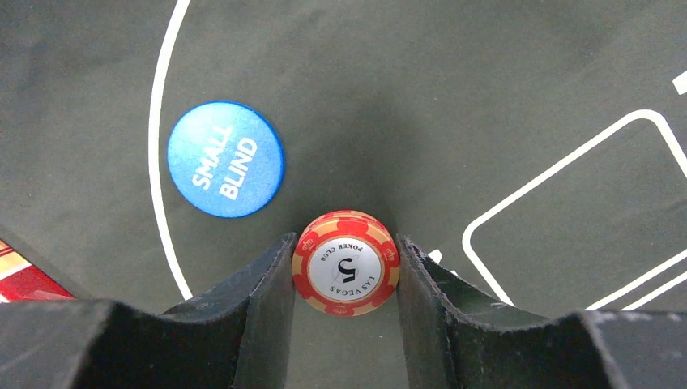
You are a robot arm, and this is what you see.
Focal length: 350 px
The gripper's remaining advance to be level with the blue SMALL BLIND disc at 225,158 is 3.0 centimetres.
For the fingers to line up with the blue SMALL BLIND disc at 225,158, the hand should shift 5.0 centimetres left.
